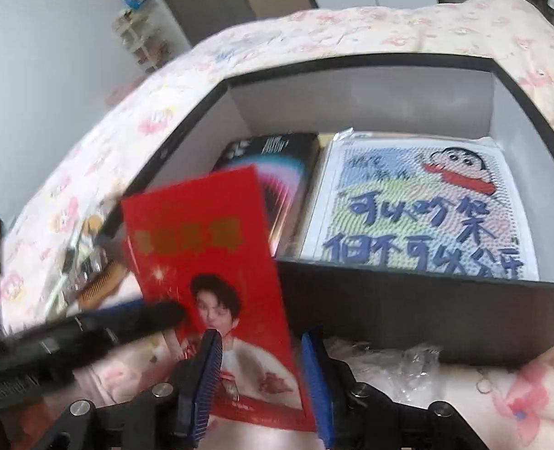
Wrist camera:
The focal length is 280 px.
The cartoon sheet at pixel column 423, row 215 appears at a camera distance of 17 cm.
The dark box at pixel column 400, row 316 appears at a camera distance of 11 cm.
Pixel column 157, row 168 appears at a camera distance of 20 cm.
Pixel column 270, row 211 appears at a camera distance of 21 cm.
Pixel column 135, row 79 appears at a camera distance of 200 cm.
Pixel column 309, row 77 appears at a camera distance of 27 cm.
